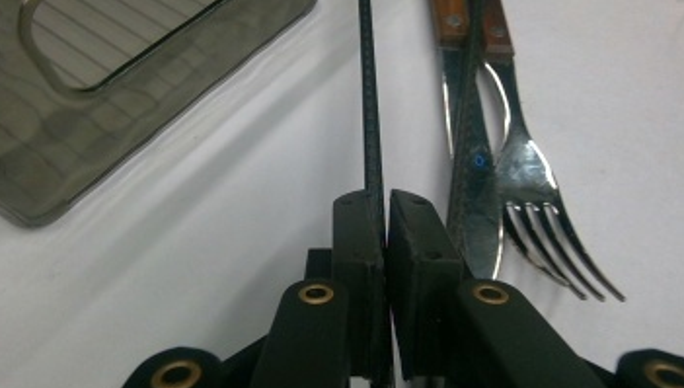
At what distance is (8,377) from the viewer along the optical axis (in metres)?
0.11

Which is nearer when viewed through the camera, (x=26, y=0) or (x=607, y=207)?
(x=26, y=0)

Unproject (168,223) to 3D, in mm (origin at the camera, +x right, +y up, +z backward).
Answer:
(-57, -10, -138)

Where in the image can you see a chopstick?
[371,90]

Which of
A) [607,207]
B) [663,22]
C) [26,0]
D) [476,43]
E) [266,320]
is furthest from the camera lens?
[663,22]

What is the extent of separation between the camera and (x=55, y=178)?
12.6 centimetres

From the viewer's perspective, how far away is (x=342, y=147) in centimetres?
15.6

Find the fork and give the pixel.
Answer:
[531,186]

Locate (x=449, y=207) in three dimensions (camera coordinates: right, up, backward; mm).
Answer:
(36, -5, -141)

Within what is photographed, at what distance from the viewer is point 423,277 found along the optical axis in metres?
0.08

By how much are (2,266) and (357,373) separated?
119 millimetres

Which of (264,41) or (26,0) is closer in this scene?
(26,0)

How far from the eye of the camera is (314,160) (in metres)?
0.15

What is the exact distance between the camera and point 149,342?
0.391 feet

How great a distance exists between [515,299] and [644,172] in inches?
4.79

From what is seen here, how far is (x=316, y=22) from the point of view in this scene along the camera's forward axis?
189 mm

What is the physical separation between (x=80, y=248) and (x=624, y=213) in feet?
0.60

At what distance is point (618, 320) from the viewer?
0.420 feet

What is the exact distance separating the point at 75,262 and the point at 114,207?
0.02 metres
